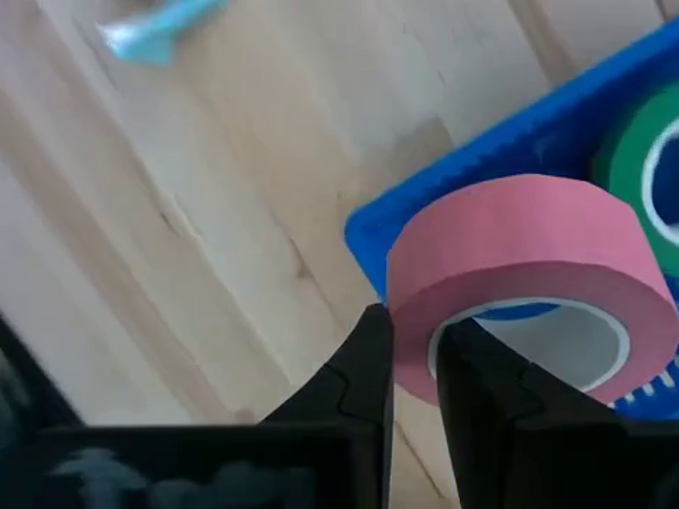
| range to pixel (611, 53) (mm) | 165 |
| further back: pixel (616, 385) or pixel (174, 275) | pixel (174, 275) |
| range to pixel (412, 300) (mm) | 91 |
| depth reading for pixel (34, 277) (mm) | 276 |
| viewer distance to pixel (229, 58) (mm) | 207 |
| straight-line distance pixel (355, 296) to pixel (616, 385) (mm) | 133 |
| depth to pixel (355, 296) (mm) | 224 |
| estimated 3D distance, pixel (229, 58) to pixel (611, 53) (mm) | 157 |
